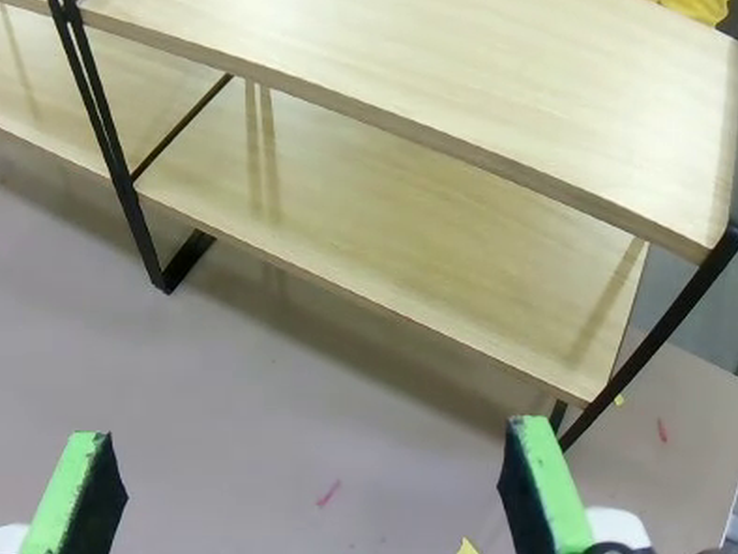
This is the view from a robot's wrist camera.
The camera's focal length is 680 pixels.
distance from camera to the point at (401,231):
0.513 meters.
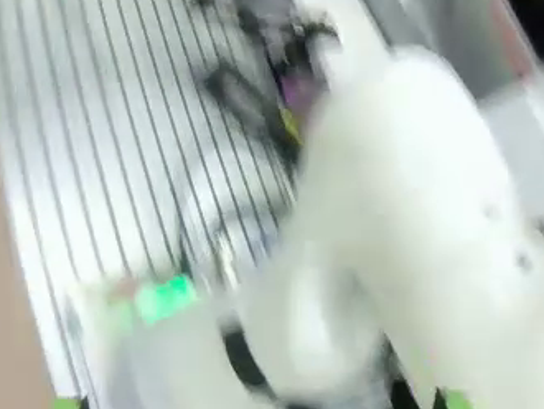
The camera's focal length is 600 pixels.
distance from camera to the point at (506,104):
0.711 meters.
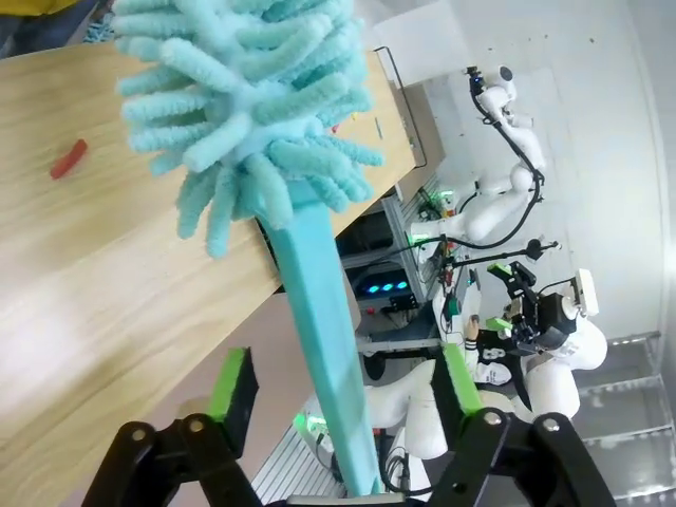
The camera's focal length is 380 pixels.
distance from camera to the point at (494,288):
3.078 meters.
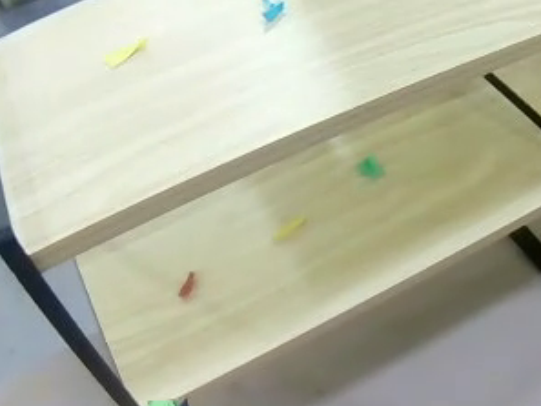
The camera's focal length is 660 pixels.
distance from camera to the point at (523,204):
0.490 meters.
